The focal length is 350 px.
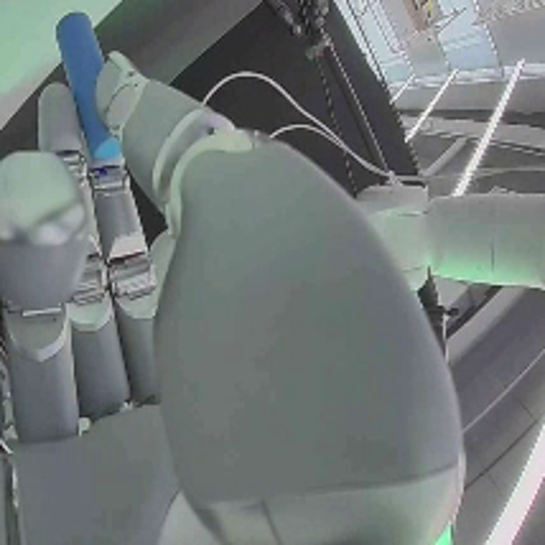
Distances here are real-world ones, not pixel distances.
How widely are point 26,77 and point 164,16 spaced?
159 millimetres

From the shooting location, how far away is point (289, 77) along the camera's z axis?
0.641 m

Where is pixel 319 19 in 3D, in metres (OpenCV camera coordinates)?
(0.108, -0.385, 0.595)

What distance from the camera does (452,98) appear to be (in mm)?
3718

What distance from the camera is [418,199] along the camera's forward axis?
1.454ft

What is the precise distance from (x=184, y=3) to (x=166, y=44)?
8.5cm

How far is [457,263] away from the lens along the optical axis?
1.387ft

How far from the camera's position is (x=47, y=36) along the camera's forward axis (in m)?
0.149

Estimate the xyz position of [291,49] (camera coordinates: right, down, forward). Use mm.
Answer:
(50, -350, 629)

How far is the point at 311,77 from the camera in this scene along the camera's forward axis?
0.648 m

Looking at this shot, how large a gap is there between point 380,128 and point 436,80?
120.95 inches

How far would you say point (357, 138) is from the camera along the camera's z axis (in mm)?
663

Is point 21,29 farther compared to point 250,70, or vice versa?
point 250,70

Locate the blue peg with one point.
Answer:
[80,80]

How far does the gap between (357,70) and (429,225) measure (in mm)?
990

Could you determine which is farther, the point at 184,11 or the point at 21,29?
the point at 184,11

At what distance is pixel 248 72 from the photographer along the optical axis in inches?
23.95
